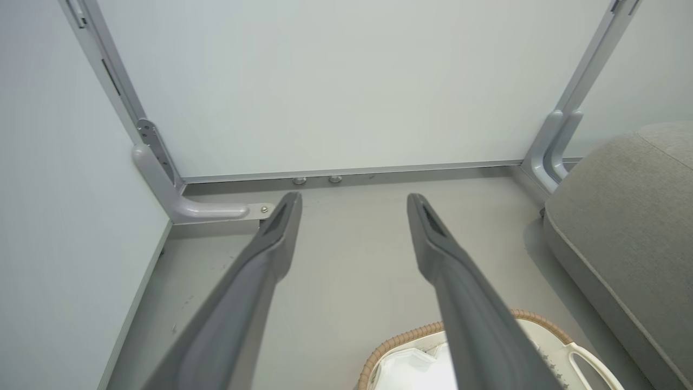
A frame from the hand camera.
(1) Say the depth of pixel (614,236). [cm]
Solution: 41.5
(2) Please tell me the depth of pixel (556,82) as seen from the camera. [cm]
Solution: 61.3
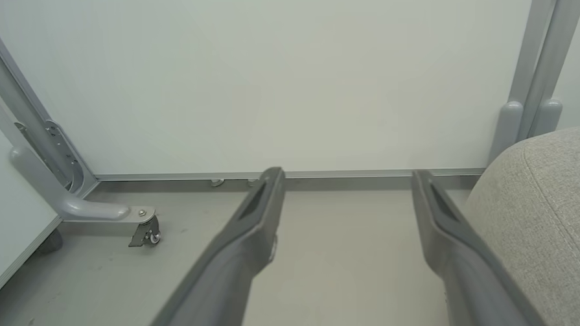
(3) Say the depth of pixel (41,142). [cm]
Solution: 76.0
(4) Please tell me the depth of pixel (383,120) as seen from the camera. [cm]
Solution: 60.4
